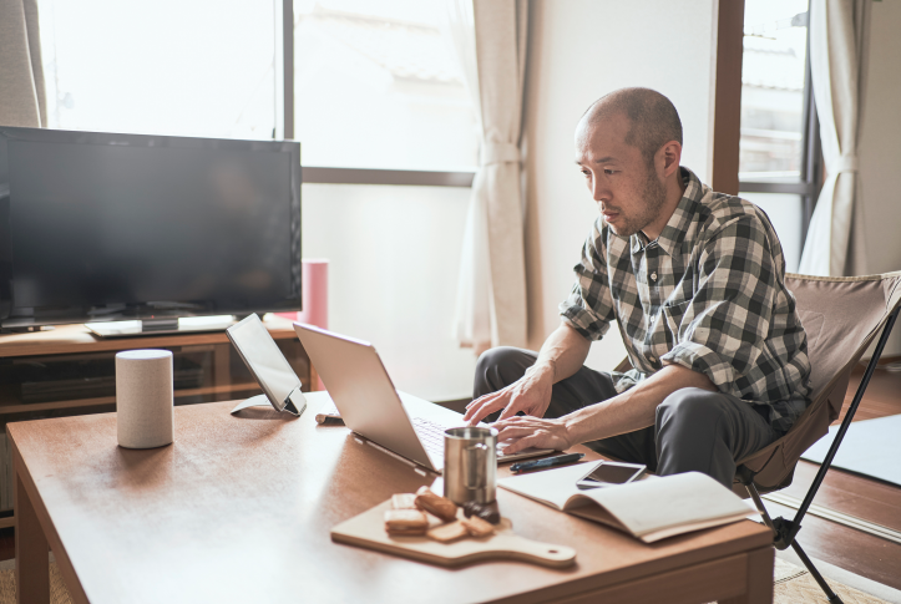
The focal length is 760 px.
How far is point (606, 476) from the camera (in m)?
1.041
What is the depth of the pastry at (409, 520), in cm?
82.7
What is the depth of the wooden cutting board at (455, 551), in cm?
79.6
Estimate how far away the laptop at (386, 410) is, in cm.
116.9
